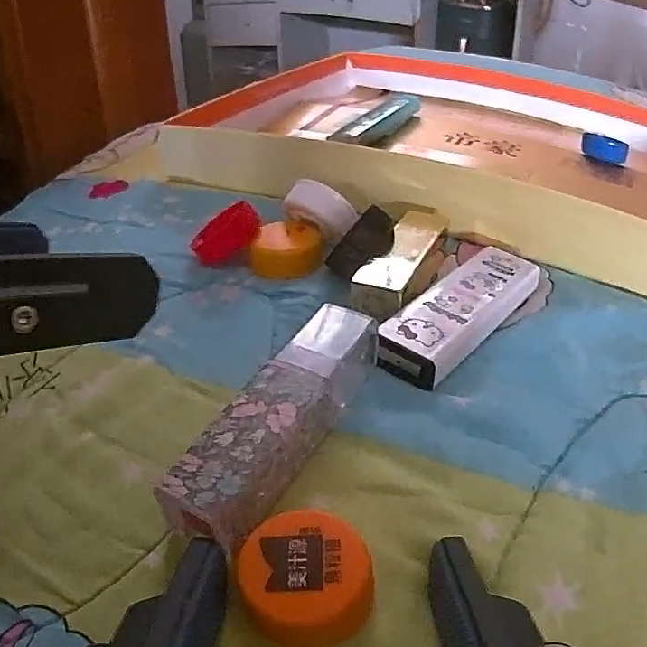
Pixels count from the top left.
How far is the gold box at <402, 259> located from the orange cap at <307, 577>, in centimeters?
12.3 centimeters
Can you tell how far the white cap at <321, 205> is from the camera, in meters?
0.214 meters
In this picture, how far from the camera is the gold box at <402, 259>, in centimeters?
19.4 centimeters
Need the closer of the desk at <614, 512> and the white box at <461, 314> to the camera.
the desk
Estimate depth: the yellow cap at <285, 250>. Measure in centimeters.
21.0 centimeters
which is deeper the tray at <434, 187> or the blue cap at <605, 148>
the blue cap
